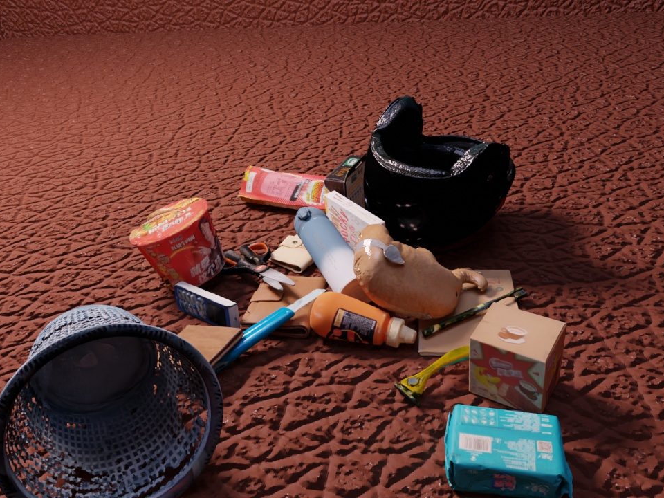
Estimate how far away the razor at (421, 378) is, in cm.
82.0
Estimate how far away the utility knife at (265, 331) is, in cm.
89.9
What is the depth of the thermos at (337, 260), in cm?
102.9
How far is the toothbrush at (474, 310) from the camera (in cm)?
91.7
